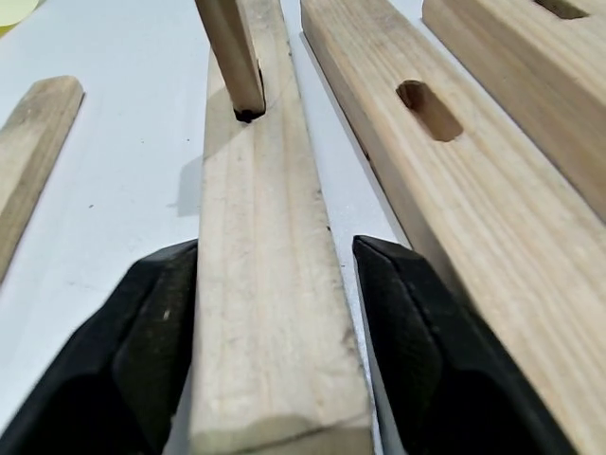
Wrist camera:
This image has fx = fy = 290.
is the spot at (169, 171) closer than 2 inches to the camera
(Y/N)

N

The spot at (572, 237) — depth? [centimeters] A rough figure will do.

It's about 8 centimeters away.

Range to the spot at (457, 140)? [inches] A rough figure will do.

The camera is 4 inches from the spot at (457, 140).

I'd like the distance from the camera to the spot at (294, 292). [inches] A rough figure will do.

The camera is 3 inches from the spot at (294, 292).

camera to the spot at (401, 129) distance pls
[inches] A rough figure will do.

4 inches, roughly.

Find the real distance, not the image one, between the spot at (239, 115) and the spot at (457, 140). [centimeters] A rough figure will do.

Straight line: 8 centimeters.

